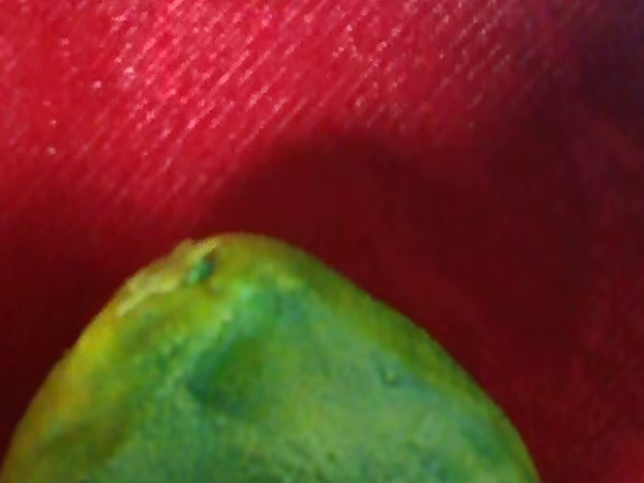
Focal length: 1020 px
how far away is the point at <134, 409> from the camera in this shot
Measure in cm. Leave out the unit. 8.8
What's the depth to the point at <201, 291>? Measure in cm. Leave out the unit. 9.3
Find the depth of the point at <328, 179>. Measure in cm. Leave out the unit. 13.2
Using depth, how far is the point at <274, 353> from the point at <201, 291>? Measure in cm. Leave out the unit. 0.9
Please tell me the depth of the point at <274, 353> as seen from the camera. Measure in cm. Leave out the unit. 9.0
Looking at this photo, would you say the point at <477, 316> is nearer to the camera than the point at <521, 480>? No
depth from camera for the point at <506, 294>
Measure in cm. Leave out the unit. 14.2
